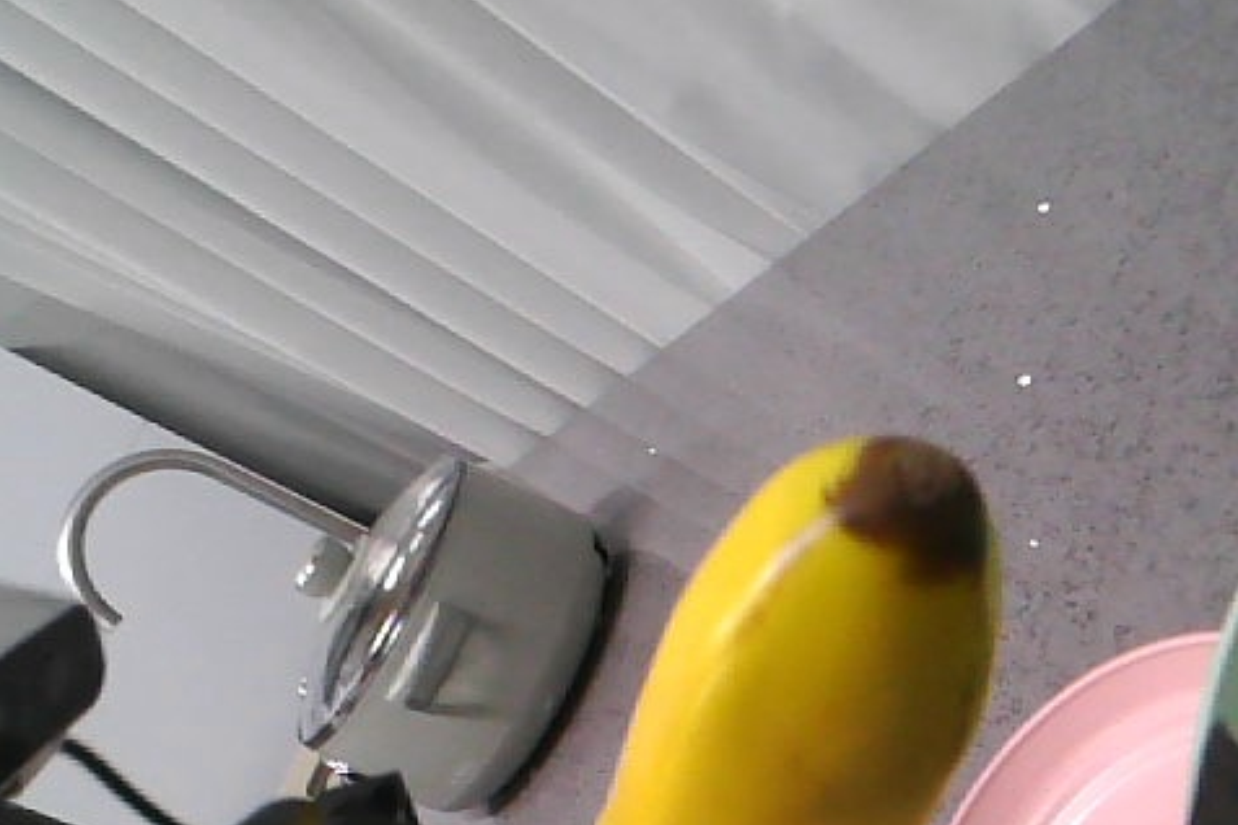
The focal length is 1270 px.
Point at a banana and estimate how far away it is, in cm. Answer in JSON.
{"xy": [821, 670], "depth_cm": 11.4}
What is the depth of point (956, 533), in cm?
10.9
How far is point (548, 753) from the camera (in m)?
0.89
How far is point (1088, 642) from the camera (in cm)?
45.4
